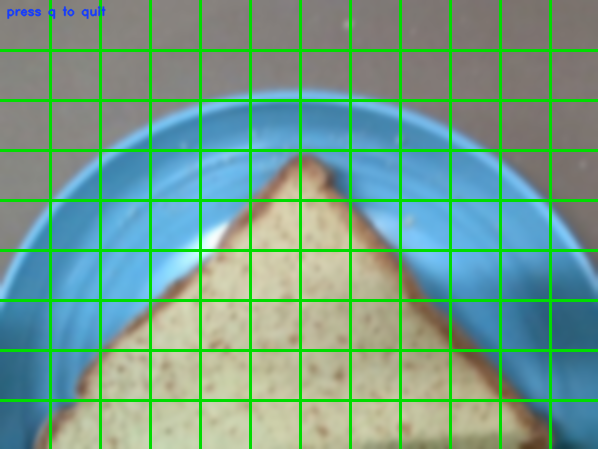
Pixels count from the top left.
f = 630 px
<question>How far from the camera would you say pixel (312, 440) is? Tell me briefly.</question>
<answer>Estimated at 18.9 centimetres.</answer>
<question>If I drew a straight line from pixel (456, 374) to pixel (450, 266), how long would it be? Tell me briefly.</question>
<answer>Close to 3.4 centimetres.</answer>
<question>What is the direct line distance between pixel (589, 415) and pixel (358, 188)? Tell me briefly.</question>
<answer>Straight line: 9.8 centimetres.</answer>
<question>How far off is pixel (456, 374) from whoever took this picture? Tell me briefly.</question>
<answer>Roughly 18.0 centimetres from the viewpoint.</answer>
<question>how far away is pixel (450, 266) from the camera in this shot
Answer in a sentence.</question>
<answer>Its depth is about 19.5 centimetres.</answer>
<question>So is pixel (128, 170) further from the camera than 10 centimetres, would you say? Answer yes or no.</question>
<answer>Yes</answer>
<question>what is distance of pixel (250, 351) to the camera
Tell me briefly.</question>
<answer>19.2 centimetres, roughly.</answer>
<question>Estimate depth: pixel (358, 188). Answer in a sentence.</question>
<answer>Its depth is about 19.9 centimetres.</answer>
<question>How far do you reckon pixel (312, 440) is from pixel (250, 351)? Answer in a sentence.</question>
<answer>That's roughly 3.3 centimetres.</answer>
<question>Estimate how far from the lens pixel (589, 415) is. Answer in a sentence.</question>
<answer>That's 17.4 centimetres.</answer>
